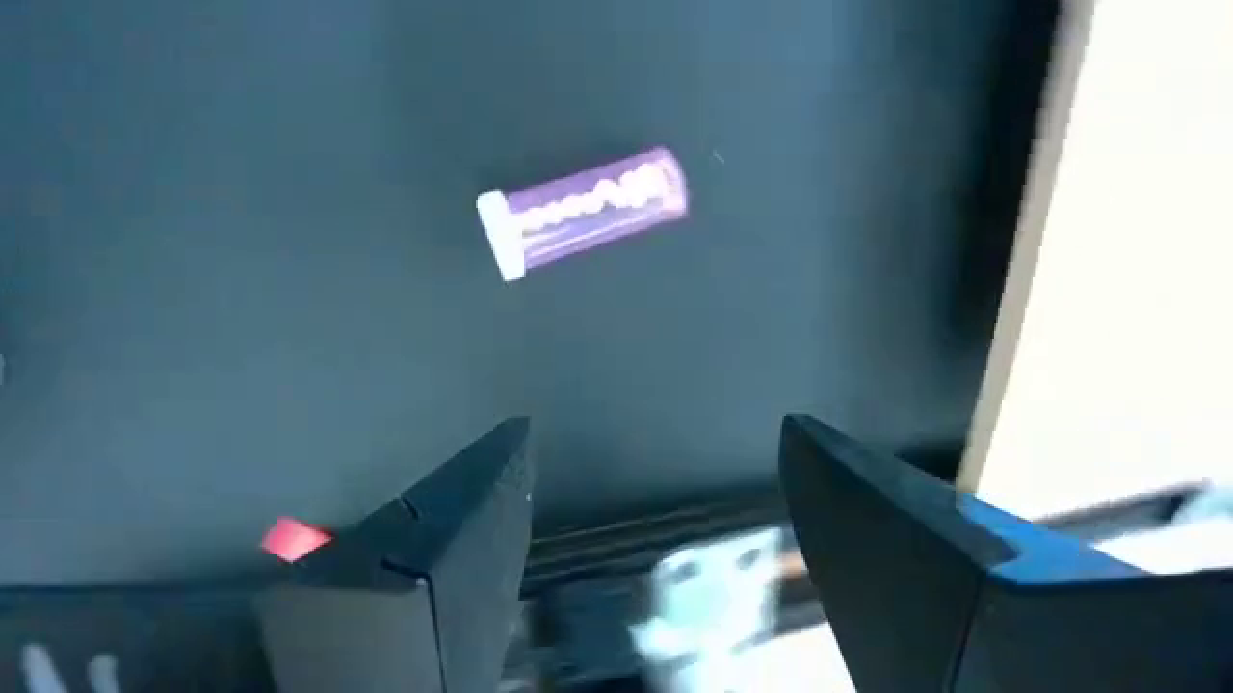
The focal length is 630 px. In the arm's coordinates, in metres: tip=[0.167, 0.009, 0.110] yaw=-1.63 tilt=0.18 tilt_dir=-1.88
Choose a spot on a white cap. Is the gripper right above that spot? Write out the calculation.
White cap: at (503, 230)
Going straight down, the gripper lands at: (586, 264)
Error right in the picture ≈ -0.027 m
Error up in the picture ≈ 0.017 m
Picture right, in the arm's axes = (cos(yaw), sin(yaw)) = (cos(-1.63), sin(-1.63)) = (-0.059, -0.998)
Picture up, in the arm's axes = (-sin(yaw), cos(yaw)) = (0.998, -0.059)
Move = error right × picture right + error up × picture up = -0.027 × (-0.059, -0.998) + 0.017 × (0.998, -0.059) = (0.019, 0.026) m
Target = tip + move = (0.167, 0.009) + (0.019, 0.026) = (0.186, 0.035) m
Distance to move = √(0.019² + 0.026²) = 0.032 m
Lined up (within 0.02 m)? 0.032 ≥ 0.02, so no
